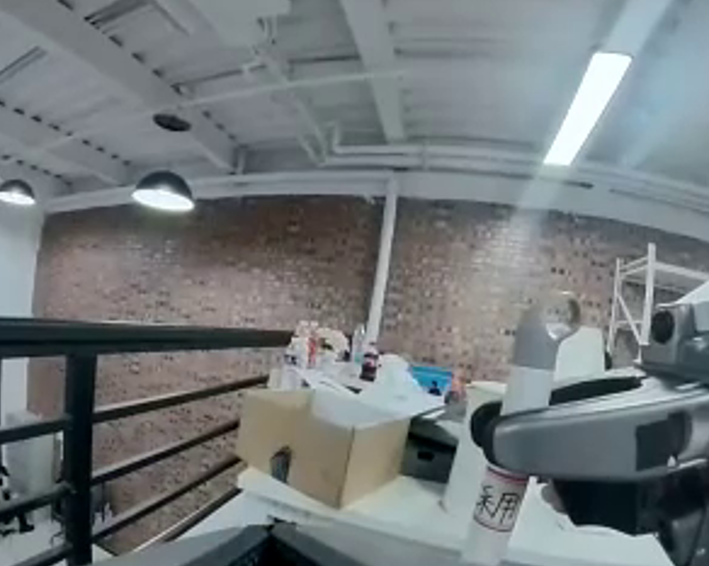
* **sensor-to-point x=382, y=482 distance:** 0.6 m.
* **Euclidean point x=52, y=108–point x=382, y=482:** 4.5 m.
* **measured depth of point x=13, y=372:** 4.2 m.
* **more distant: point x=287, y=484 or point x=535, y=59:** Point x=535, y=59.
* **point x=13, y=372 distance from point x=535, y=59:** 7.6 m.
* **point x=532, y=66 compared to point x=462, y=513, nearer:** Point x=462, y=513.
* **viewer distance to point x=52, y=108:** 2.9 m.
